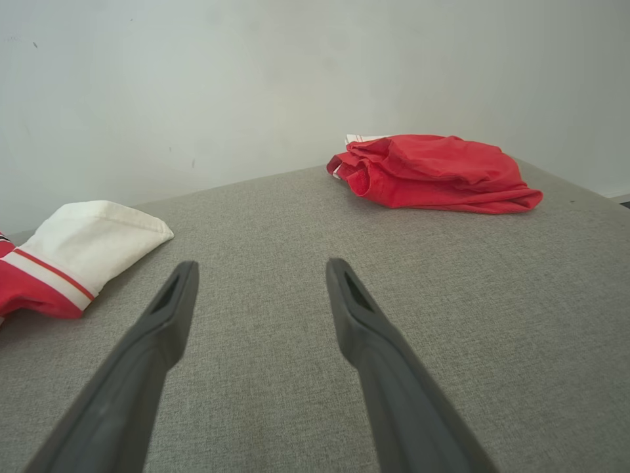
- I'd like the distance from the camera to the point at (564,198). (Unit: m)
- Roughly 0.327 metres.
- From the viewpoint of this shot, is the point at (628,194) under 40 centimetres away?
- No
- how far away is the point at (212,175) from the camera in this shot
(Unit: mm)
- Roughly 586 millimetres from the viewpoint.
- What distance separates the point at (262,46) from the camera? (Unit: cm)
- It's about 50.1 centimetres away.
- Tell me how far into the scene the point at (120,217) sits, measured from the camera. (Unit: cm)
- The depth is 25.3 centimetres.
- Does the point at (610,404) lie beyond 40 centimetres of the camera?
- No
